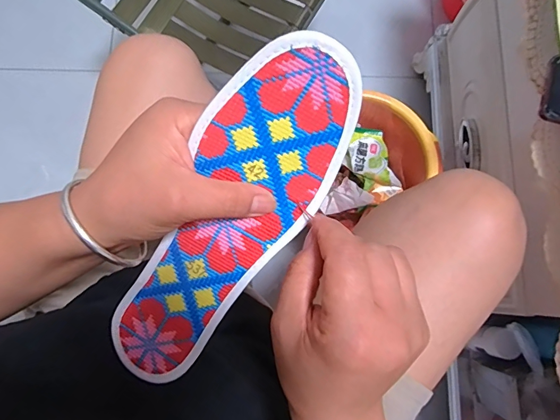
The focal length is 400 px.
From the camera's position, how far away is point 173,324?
0.911 feet

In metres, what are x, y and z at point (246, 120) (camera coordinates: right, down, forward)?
(-0.018, -0.049, 0.223)

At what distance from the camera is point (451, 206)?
39.5 centimetres

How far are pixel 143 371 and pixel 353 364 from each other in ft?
0.552

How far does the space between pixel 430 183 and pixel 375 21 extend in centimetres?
76.9

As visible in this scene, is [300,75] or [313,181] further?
[313,181]

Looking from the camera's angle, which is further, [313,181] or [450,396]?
[450,396]

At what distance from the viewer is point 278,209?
0.821 ft

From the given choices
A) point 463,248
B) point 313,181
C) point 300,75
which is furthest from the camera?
point 463,248

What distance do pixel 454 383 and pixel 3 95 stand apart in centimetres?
143.7

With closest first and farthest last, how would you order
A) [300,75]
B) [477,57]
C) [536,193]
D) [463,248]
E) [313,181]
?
[300,75], [313,181], [463,248], [536,193], [477,57]

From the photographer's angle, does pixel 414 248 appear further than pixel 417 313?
Yes

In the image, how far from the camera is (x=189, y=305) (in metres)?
0.273

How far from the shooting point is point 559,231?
452 millimetres

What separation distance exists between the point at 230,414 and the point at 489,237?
0.917ft

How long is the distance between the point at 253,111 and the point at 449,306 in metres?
0.279

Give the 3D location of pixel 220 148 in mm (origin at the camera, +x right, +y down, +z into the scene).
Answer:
(-34, -35, 232)

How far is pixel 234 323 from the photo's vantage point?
37.9cm

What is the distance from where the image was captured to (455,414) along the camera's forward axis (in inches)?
28.64

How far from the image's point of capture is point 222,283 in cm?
26.6

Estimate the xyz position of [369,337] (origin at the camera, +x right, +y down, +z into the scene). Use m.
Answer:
(0.042, 0.060, 0.189)

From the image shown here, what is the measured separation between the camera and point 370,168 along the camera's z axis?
0.717m

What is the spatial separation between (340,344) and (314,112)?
120 mm
